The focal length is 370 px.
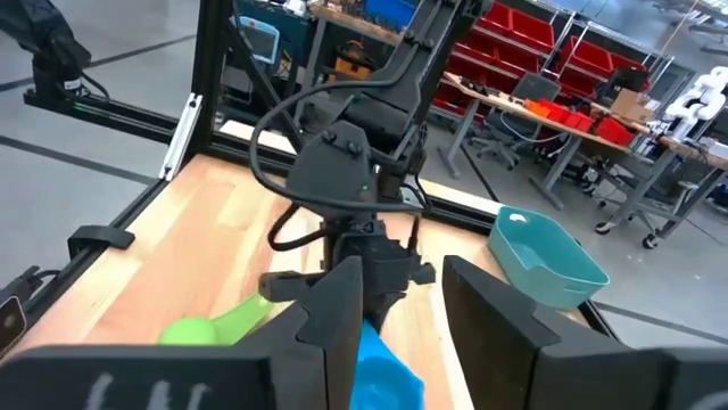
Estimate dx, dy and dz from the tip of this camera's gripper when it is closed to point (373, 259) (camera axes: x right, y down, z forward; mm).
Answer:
(-5, 25, 197)

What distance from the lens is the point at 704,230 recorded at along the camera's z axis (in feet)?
14.415

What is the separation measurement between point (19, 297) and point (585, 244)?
341.9cm

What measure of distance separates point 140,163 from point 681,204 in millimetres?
4353

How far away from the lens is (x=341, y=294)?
0.078m

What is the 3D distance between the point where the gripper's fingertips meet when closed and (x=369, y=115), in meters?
0.260

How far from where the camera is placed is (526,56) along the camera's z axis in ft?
12.981

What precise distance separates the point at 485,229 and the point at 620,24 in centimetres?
508.9

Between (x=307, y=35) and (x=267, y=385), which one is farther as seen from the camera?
(x=307, y=35)

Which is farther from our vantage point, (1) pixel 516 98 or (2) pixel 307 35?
(1) pixel 516 98

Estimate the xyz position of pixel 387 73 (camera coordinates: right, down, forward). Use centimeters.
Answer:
(2.1, -13.5, 37.1)

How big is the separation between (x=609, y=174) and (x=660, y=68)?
1.859m

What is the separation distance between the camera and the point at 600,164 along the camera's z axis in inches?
146.06

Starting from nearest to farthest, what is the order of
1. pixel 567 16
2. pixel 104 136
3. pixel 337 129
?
1. pixel 337 129
2. pixel 104 136
3. pixel 567 16

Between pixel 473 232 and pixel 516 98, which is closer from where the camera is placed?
pixel 473 232

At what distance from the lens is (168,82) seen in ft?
9.589

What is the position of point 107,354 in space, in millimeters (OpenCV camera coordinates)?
(-25, 14, 35)

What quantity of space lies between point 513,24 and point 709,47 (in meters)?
2.573

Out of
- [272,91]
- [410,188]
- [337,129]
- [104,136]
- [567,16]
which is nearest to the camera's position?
[337,129]

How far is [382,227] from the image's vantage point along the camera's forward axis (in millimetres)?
343

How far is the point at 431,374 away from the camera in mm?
418

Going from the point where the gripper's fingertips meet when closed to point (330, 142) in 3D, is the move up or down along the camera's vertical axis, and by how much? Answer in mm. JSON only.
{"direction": "up", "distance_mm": 69}

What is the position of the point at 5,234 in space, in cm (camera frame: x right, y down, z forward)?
(-132.4, 9.9, 133.5)

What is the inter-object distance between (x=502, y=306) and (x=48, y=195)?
2031 mm

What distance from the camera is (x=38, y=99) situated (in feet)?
1.971

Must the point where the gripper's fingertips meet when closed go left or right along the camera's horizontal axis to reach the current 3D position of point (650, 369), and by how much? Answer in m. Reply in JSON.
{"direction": "right", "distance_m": 0.018}

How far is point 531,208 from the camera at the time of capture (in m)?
3.246
